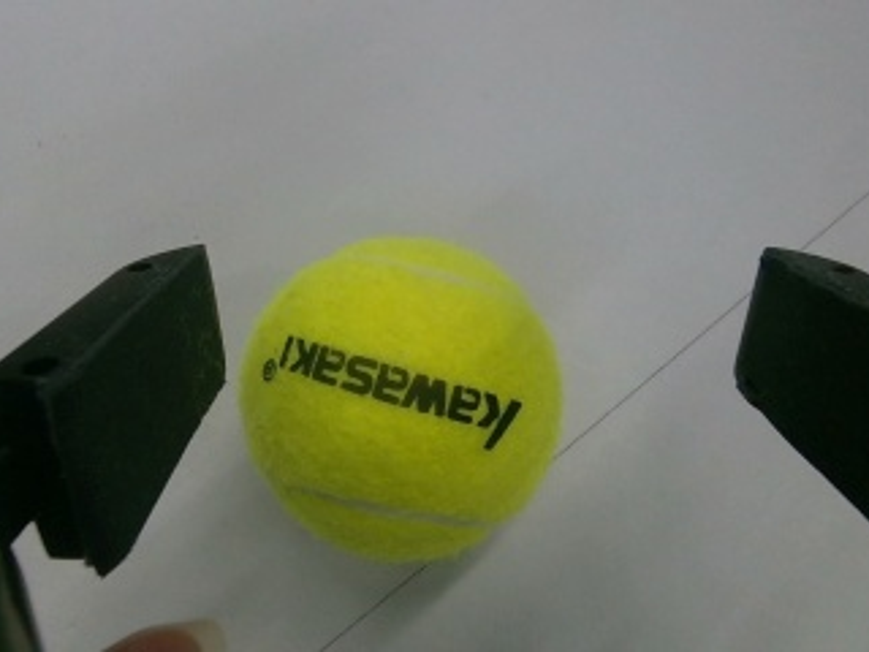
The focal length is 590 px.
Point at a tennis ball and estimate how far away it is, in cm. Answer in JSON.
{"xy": [400, 395], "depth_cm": 9.6}
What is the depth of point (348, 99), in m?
0.181
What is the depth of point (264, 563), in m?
0.141
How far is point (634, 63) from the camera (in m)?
0.200
